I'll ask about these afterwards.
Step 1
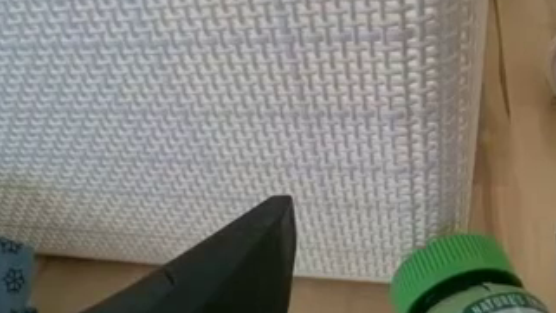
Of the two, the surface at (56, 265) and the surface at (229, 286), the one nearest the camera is the surface at (229, 286).
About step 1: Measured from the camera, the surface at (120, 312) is 0.068 m away.
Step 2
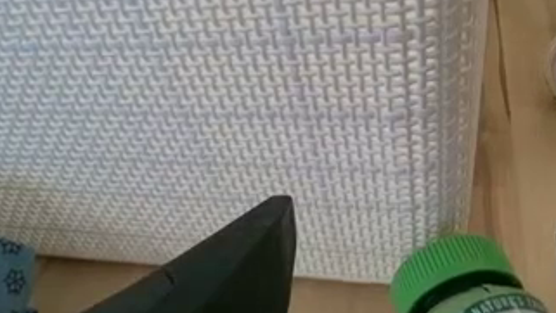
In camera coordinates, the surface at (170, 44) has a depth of 0.168 m.
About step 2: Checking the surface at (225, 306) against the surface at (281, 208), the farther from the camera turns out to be the surface at (281, 208).
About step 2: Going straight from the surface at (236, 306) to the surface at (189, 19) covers 0.103 m.
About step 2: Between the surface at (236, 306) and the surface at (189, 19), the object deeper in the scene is the surface at (189, 19).
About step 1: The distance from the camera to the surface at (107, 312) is 0.068 m.
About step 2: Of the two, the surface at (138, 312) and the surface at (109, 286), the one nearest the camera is the surface at (138, 312).
